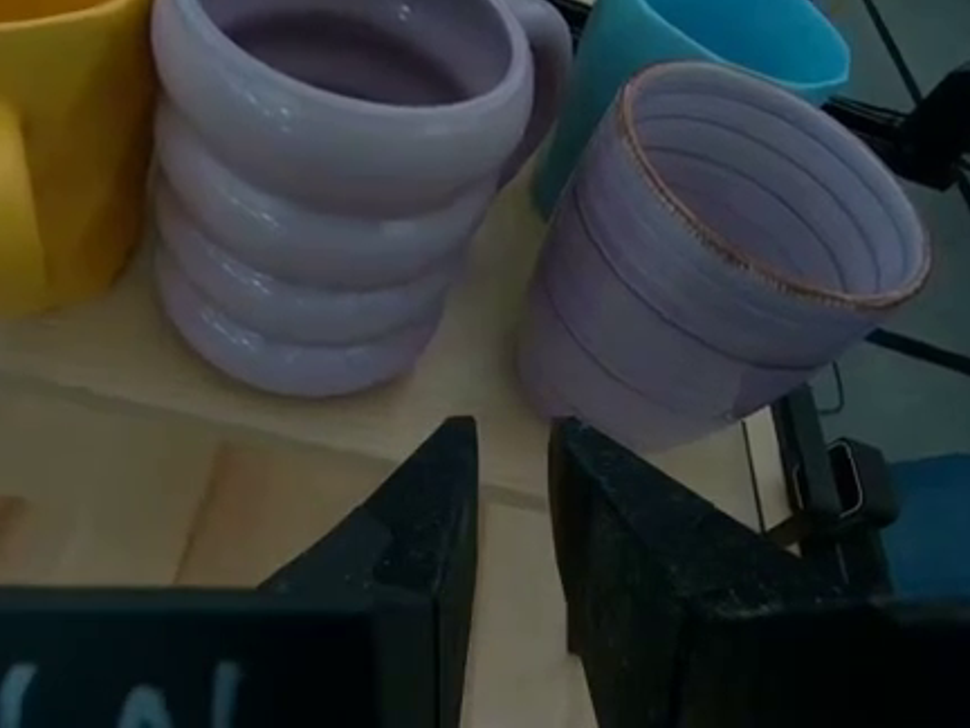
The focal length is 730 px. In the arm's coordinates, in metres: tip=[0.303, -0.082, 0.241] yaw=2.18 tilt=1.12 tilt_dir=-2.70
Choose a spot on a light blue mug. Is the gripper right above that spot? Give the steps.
Light blue mug: pixel (694, 5)
Spot straight below the gripper: below the picture
Gap right in the picture ≈ 0.085 m
Gap up in the picture ≈ 0.218 m
Picture right, in the arm's axes = (cos(yaw), sin(yaw)) = (cos(2.18), sin(2.18)) = (-0.572, 0.820)
Picture up, in the arm's axes = (-sin(yaw), cos(yaw)) = (-0.820, -0.572)
Move = gap right * picture right + gap up * picture up = 0.085 * (-0.572, 0.820) + 0.218 * (-0.820, -0.572) = (-0.227, -0.055) m
Goal = tip + move = (0.303, -0.082) + (-0.227, -0.055) = (0.076, -0.137) m
Length of the move = sqrt((-0.227)^2 + (-0.055)^2) = 0.234 m
Lined up (within 0.02 m)? 0.234 >= 0.02, so no
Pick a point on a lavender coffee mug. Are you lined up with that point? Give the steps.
Lavender coffee mug: pixel (735, 255)
Spot straight below the gripper: below the picture
Gap right in the picture ≈ 0.049 m
Gap up in the picture ≈ 0.057 m
Picture right, in the arm's axes = (cos(yaw), sin(yaw)) = (cos(2.18), sin(2.18)) = (-0.572, 0.820)
Picture up, in the arm's axes = (-sin(yaw), cos(yaw)) = (-0.820, -0.572)
Move = gap right * picture right + gap up * picture up = 0.049 * (-0.572, 0.820) + 0.057 * (-0.820, -0.572) = (-0.075, 0.008) m
Goal = tip + move = (0.303, -0.082) + (-0.075, 0.008) = (0.228, -0.074) m
Length of the move = sqrt((-0.075)^2 + 0.008^2) = 0.075 m
Lined up (within 0.02 m)? 0.075 >= 0.02, so no
